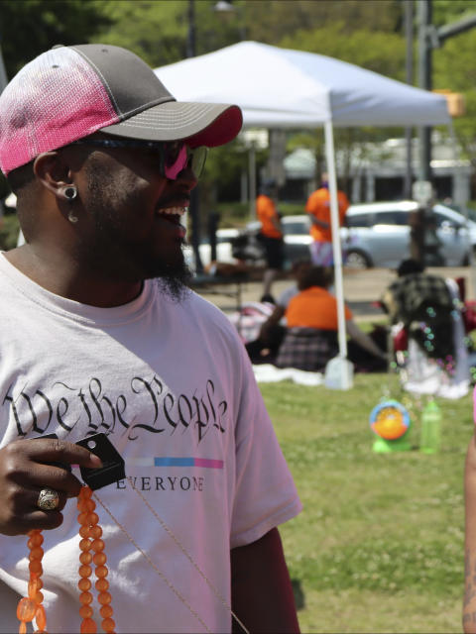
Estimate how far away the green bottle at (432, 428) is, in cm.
761.3
